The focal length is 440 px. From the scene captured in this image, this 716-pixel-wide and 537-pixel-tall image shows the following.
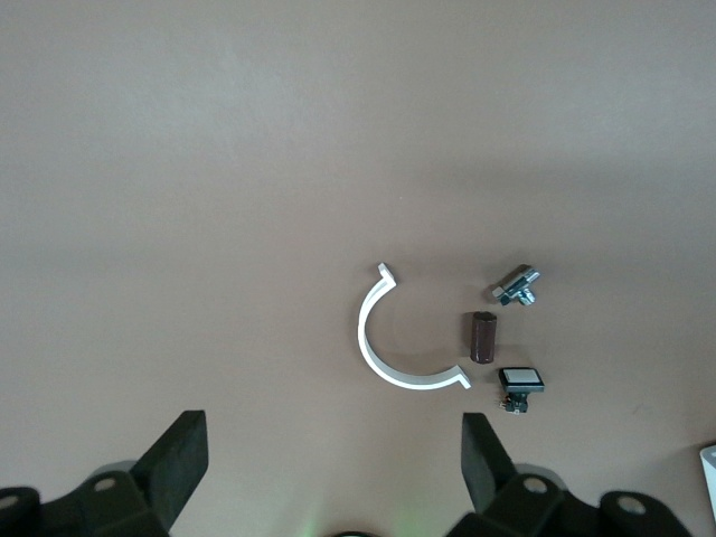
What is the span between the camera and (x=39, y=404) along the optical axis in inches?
24.19

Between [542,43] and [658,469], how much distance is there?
1.988ft

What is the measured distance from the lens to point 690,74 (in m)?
0.464

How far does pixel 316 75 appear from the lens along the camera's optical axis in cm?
47.4

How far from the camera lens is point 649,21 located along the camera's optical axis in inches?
17.73

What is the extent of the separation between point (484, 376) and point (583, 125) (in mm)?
331

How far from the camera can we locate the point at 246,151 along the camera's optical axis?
0.501m

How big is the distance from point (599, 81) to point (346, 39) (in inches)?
10.96

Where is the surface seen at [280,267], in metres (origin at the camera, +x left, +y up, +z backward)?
(0.102, 0.007, -0.543)

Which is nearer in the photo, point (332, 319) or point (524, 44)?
point (524, 44)

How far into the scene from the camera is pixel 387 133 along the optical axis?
1.610 ft

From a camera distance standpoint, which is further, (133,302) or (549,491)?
(133,302)

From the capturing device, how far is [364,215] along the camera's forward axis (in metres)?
0.520

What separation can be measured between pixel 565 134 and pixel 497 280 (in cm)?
18.4

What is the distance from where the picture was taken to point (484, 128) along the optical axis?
48.6cm

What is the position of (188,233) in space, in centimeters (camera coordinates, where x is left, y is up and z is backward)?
(21.3, 4.9, -53.2)

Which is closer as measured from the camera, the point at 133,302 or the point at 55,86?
the point at 55,86

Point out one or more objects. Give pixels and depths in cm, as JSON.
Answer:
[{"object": "clip", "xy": [388, 371], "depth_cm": 57.0}]
